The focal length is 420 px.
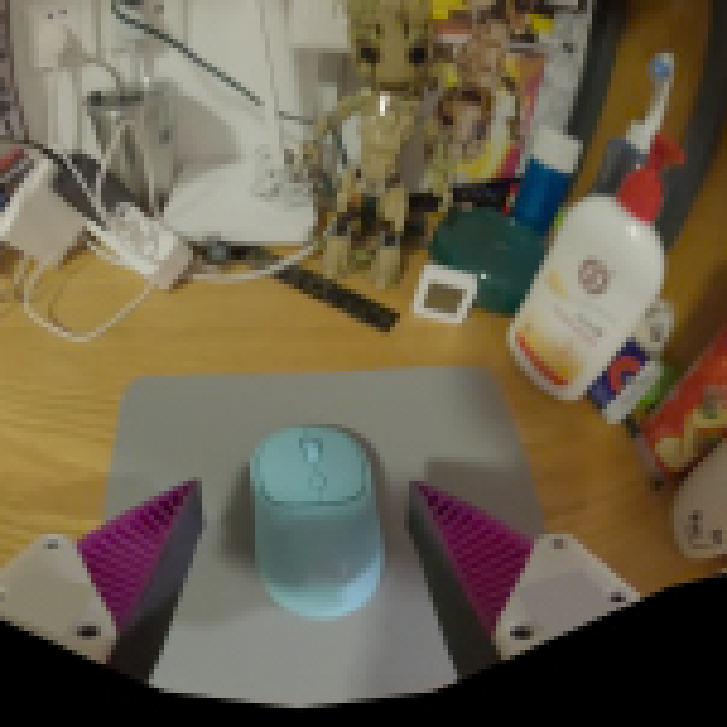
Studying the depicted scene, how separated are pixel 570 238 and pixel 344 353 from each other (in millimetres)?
174

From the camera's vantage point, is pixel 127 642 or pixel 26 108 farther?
pixel 26 108

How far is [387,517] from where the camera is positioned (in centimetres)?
23.0

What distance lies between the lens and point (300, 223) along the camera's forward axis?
1.176 feet

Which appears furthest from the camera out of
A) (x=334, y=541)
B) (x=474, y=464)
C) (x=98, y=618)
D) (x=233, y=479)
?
(x=474, y=464)

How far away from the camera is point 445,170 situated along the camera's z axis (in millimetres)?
356

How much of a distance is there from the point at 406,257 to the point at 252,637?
0.327 metres

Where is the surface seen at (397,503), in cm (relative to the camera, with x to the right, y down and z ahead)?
(2.1, 8.1, 23.6)

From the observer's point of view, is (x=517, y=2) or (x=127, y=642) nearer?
(x=127, y=642)

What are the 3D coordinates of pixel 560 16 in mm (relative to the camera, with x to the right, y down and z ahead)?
(207, -312, 255)

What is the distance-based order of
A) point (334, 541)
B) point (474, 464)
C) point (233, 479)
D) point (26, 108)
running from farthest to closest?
point (26, 108), point (474, 464), point (233, 479), point (334, 541)

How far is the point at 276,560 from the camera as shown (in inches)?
7.29

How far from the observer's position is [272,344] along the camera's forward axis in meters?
0.294

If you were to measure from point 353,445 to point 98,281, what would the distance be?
0.848 feet

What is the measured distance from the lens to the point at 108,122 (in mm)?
264

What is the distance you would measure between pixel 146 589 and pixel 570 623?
3.96 inches

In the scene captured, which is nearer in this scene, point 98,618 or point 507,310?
point 98,618

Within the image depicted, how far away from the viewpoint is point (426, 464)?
254mm

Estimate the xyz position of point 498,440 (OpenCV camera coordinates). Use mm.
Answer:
(92, 52, 272)

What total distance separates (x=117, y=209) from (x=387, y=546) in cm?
31.1

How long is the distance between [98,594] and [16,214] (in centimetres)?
33.0

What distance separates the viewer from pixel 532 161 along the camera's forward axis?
0.353 metres

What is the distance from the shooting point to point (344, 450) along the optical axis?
225 mm
